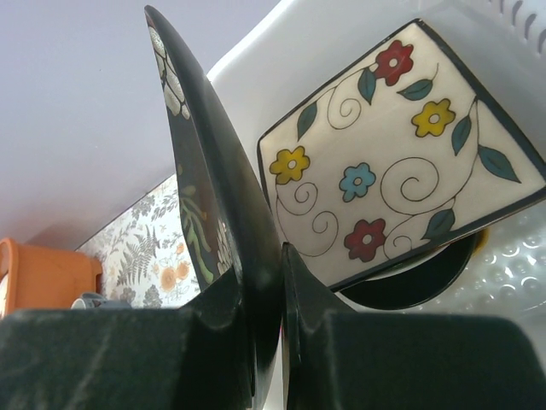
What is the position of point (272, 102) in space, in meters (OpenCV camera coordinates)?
(-0.001, -0.119, 0.374)

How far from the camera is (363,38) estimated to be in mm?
322

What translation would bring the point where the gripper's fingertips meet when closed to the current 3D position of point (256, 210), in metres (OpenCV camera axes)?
(-0.004, -0.019, -0.035)

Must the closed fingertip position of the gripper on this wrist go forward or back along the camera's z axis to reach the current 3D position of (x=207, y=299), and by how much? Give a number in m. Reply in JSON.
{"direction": "back", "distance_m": 0.063}

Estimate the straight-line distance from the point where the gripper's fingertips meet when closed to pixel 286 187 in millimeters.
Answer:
203

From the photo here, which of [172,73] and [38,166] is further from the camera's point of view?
[38,166]

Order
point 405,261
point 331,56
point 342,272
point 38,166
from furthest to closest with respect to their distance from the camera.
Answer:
point 38,166, point 331,56, point 342,272, point 405,261

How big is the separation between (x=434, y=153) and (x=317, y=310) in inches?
8.59

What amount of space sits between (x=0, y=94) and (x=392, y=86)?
1.436 ft

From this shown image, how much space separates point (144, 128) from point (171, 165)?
10.6cm

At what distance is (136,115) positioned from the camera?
475 mm

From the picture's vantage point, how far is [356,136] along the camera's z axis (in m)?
0.313

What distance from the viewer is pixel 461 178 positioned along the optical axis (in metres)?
0.232

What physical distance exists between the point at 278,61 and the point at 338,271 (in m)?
0.217

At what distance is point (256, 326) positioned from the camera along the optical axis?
0.327 ft

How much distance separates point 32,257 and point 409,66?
0.675m

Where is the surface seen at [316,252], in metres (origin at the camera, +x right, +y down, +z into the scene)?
(0.038, 0.038, 0.295)

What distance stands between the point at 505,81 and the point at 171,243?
501 millimetres

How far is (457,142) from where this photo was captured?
24.2 cm

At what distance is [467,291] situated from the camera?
29.2 cm

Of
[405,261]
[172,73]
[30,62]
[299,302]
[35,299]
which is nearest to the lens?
[299,302]

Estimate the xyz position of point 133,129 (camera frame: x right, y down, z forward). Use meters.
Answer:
(-0.209, -0.119, 0.499)

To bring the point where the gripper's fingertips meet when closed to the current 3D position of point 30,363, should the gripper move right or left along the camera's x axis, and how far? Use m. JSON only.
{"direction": "left", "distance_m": 0.022}

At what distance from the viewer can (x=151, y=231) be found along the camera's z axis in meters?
0.620

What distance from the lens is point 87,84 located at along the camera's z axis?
1.333 ft

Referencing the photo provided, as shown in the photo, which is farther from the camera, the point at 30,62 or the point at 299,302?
the point at 30,62

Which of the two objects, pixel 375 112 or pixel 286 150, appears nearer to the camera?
pixel 375 112
